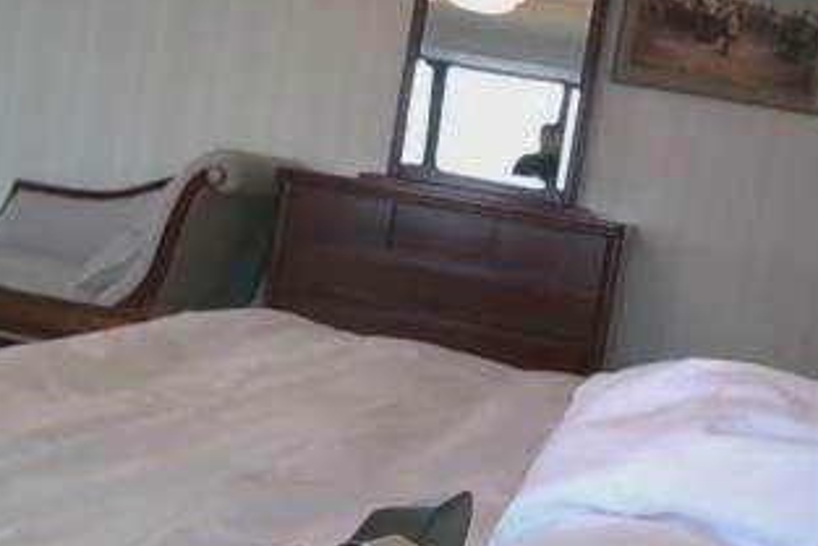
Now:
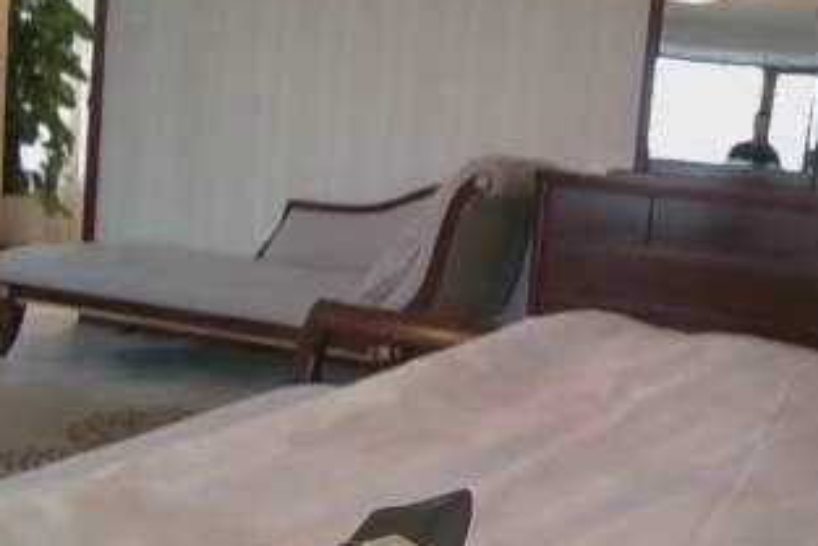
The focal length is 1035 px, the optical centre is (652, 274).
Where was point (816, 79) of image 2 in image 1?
[571, 98]
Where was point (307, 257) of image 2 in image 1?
[28, 241]
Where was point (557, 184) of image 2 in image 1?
[302, 184]
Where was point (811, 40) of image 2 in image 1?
[569, 60]
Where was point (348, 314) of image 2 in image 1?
[11, 298]
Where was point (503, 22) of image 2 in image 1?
[260, 14]
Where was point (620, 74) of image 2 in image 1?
[379, 79]
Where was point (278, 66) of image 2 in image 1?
[12, 37]
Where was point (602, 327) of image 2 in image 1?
[259, 324]
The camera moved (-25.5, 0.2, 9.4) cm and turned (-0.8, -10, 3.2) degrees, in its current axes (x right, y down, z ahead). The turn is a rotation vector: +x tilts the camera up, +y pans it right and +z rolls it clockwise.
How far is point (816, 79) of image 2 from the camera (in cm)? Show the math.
In image 1: (571, 98)
Lens distortion: small
Without the rotation = (571, 98) rotated by (0.8, 10, -3.2) degrees = (742, 83)
Disparity in x = 742 − 816 = -74 px
Pixels from centre = 742 − 652 = 90 px
Depth = (focal length × move right − pixels from centre × move ahead) ÷ disparity = (1035 × (-25.5) − 90 × 9.4) ÷ (-74) = (-26392.5 − 846) ÷ (-74) = -27238.5 ÷ (-74) = 368.1 cm
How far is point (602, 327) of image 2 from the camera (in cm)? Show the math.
In image 1: (259, 324)
Lens distortion: small
Without the rotation = (259, 324) rotated by (0.8, 10, -3.2) degrees = (458, 323)
Disparity in x = 458 − 602 = -144 px
Pixels from centre = 458 − 652 = -194 px
Depth = (focal length × move right − pixels from centre × move ahead) ÷ disparity = (1035 × (-25.5) − (-194) × 9.4) ÷ (-144) = (-26392.5 − (-1823.6)) ÷ (-144) = -24568.9 ÷ (-144) = 170.6 cm
